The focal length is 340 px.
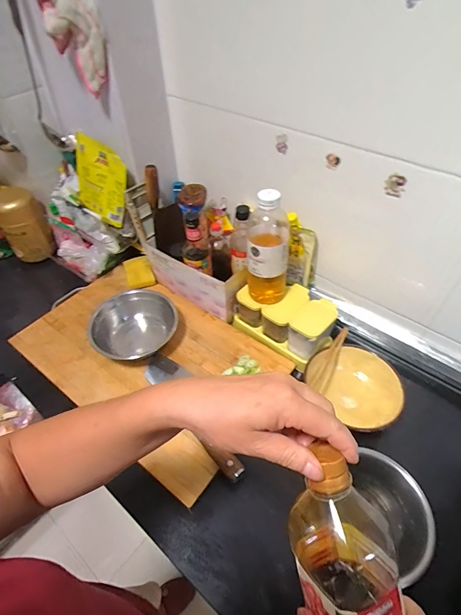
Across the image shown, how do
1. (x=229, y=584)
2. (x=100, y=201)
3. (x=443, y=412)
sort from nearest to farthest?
(x=229, y=584), (x=443, y=412), (x=100, y=201)

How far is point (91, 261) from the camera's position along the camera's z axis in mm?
842

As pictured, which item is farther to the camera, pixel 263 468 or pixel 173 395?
pixel 263 468

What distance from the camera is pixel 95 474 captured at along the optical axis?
304 millimetres

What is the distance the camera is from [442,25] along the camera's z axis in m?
0.446

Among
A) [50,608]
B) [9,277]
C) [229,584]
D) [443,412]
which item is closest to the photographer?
[50,608]

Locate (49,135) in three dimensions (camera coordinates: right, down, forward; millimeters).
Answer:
(-393, -372, 747)

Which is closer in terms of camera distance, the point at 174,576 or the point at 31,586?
the point at 31,586

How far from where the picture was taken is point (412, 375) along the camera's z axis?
0.742 m

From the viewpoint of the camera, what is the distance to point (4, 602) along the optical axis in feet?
0.735

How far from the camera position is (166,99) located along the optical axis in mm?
720

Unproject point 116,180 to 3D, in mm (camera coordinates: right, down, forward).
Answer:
(-243, -270, 732)

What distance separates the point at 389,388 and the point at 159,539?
1.553 feet

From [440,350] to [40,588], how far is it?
704 mm

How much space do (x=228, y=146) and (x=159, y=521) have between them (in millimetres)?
786

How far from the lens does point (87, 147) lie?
0.708m

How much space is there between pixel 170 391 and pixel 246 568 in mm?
417

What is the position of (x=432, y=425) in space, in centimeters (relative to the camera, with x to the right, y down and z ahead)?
(41.4, 24.0, 70.6)

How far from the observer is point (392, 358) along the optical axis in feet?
2.423

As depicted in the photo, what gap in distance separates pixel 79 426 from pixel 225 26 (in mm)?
844

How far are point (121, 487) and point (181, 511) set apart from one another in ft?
0.363

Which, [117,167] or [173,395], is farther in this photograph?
[117,167]

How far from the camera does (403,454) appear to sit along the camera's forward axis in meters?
0.709
